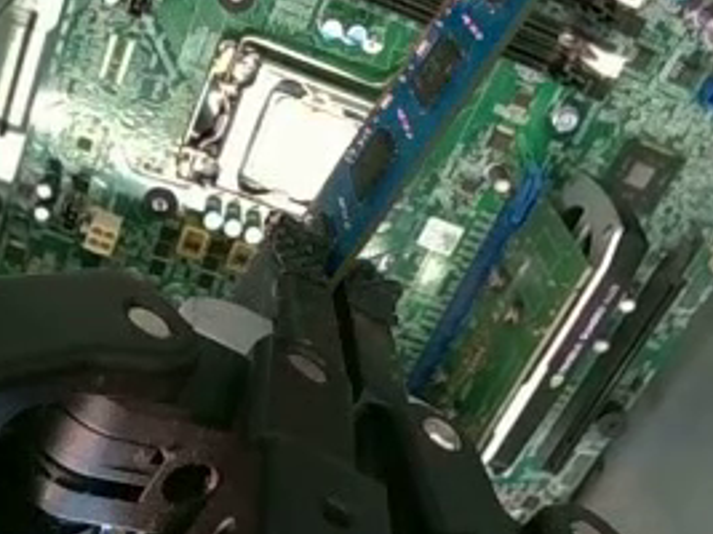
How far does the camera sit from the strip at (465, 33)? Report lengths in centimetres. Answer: ~17.0 cm
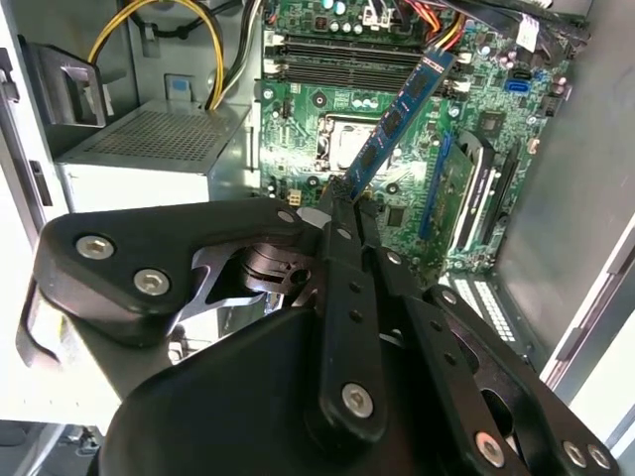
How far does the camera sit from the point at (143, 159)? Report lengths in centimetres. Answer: ~22.5 cm
